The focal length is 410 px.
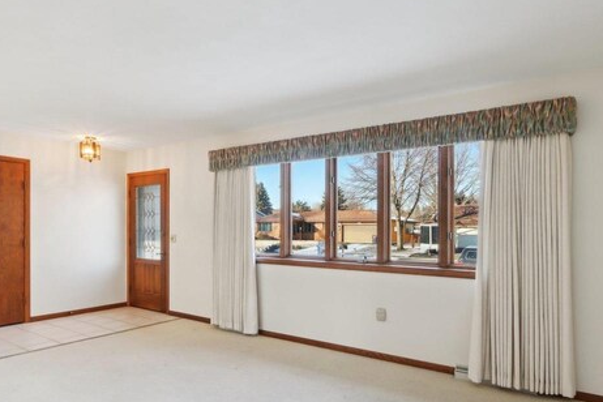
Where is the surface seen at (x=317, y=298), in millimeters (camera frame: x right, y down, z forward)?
(182, 1056, 4336)

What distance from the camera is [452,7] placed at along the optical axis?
87.2 inches

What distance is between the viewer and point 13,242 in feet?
17.4

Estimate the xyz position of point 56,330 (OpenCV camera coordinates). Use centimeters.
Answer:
(-293, 157, 496)

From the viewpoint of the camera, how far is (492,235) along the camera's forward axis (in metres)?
3.21

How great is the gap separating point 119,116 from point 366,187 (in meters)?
2.72

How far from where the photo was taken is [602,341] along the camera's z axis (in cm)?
280

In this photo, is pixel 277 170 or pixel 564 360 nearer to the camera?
pixel 564 360

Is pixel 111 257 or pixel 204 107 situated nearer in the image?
pixel 204 107

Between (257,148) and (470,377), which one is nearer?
(470,377)

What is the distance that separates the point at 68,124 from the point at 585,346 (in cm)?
554

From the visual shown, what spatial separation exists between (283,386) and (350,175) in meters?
2.18

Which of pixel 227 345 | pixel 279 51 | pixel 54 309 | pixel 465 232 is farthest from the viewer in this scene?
pixel 54 309

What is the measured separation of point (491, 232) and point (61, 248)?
547cm

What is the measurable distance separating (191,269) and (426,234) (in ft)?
10.7

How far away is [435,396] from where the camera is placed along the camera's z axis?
2.98 m

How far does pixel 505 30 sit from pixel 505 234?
1517 millimetres

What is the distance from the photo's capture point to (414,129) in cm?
366

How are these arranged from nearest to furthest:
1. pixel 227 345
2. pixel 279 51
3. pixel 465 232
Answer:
pixel 279 51 < pixel 465 232 < pixel 227 345

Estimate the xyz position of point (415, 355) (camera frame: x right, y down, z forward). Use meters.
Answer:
(1.06, 1.43, 3.64)

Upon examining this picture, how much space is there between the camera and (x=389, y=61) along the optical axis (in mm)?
2960

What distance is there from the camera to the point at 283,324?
460cm

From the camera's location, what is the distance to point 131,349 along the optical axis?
421cm
